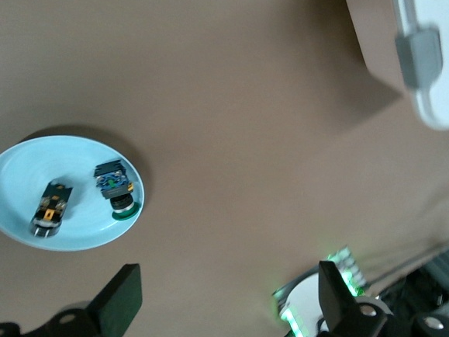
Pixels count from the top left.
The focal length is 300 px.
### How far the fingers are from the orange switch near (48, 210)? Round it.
Distance is 33 centimetres.

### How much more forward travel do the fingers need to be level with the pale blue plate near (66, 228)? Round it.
Around 27 centimetres forward.

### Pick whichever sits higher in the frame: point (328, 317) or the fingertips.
In the frame, the fingertips appear higher than point (328, 317).

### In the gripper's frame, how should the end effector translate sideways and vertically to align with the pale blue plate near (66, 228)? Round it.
Move the gripper 26 centimetres left and 7 centimetres down.

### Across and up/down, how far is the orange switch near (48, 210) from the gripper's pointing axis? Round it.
The alignment correction needed for the orange switch near (48, 210) in the tool frame is 25 centimetres left and 3 centimetres down.

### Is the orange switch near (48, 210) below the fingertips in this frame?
No.

